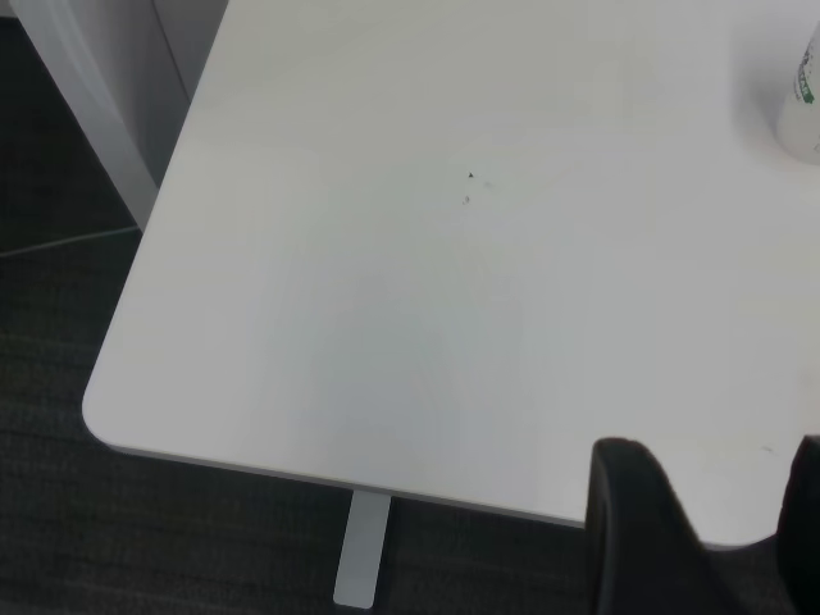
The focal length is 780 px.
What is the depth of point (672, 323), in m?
0.520
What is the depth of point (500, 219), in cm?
55.7
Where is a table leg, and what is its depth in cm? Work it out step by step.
Pixel: (356, 575)
Edges: (343, 546), (380, 553)
Apparent span = sqrt((380 - 343)^2 + (553 - 546)^2) = 38 px
Actual span ≈ 6.6 cm
Depth = focal length * actual span / apparent span = 780 * 6.6 / 38 = 135.5 cm
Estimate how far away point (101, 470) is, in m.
1.451
